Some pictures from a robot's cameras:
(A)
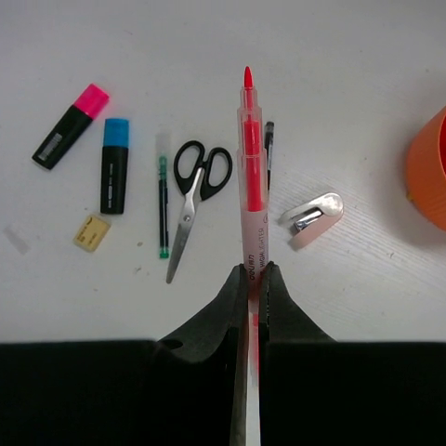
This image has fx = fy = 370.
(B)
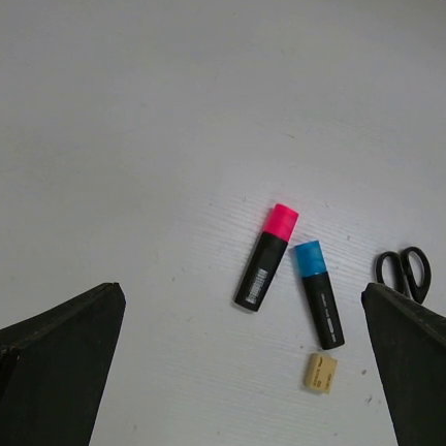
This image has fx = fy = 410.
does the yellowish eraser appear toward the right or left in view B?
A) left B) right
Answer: B
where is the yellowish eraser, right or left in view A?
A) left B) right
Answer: A
